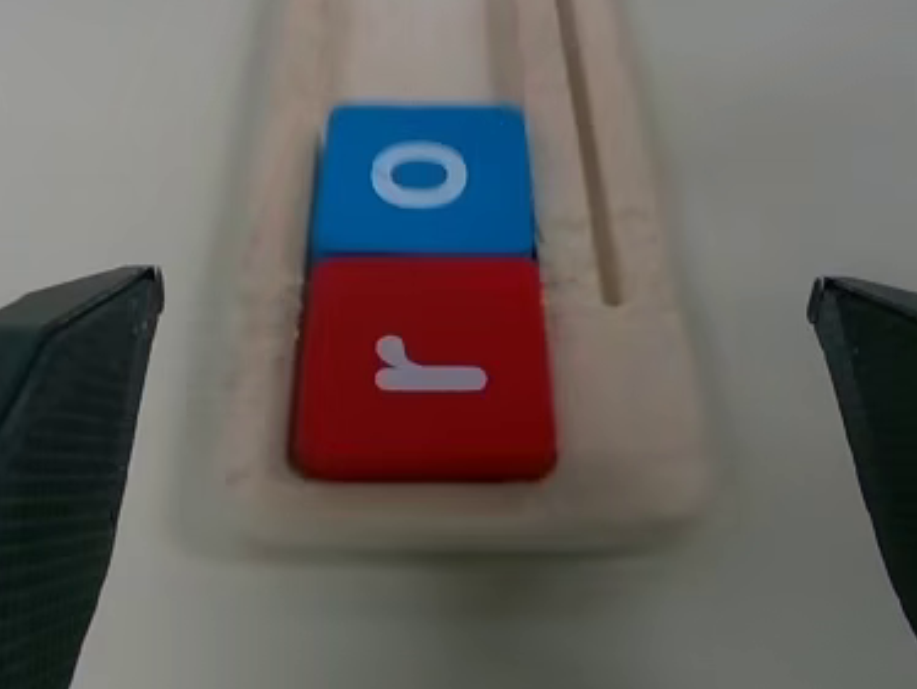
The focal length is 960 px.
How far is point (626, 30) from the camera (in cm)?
19.4
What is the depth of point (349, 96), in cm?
18.1
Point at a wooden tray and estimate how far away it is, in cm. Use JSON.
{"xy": [459, 486], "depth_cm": 12.3}
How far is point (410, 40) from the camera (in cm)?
19.2
